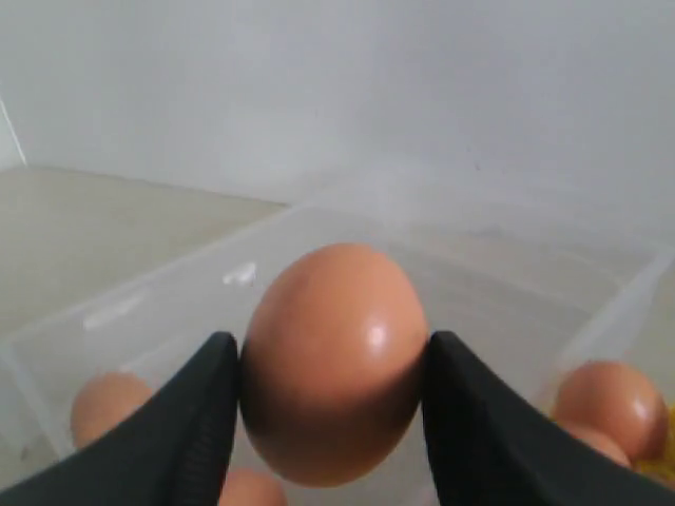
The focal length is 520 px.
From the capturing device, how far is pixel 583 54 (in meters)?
0.361

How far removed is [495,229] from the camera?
45.9cm

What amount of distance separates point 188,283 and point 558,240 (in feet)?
0.976

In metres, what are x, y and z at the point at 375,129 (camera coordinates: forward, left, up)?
(0.480, -0.037, 0.095)

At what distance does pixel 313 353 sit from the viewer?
104 mm

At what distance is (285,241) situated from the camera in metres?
0.433

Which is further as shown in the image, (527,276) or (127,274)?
(127,274)

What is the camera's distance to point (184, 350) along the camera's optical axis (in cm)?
36.5

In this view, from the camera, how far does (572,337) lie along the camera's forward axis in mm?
335

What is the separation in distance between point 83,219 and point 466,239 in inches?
17.91

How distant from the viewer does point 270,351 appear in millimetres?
108

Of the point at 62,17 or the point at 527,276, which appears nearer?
the point at 527,276

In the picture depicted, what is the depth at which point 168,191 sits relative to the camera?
2.253ft

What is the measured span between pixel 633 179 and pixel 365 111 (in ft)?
0.735

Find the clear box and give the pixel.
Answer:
(178,299)

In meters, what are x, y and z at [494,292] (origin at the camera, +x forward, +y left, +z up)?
(0.390, -0.118, -0.045)

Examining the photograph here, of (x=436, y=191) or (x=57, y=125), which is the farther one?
(x=57, y=125)

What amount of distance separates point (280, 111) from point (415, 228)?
0.182 metres
